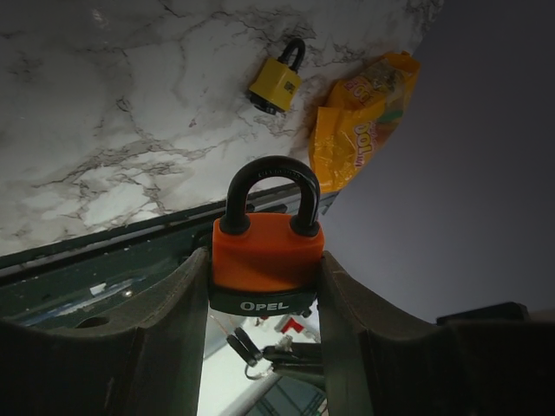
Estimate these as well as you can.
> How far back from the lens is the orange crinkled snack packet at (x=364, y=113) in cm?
From the look of it, the orange crinkled snack packet at (x=364, y=113) is 41.3 centimeters from the camera.
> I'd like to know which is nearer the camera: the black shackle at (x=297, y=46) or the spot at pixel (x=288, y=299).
Of the spot at pixel (x=288, y=299) and the black shackle at (x=297, y=46), the one nearer the lens is the spot at pixel (x=288, y=299).
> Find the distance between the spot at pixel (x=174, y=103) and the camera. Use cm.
The camera's distance to the spot at pixel (x=174, y=103) comes out to 26.3 centimeters.
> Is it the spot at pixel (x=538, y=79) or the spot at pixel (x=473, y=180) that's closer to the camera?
Looking at the spot at pixel (x=538, y=79) and the spot at pixel (x=473, y=180), what sits nearer the lens is the spot at pixel (x=538, y=79).
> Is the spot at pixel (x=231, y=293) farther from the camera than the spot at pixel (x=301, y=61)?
No.
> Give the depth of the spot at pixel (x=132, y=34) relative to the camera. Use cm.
The spot at pixel (x=132, y=34) has a depth from the camera of 20.3 centimeters.
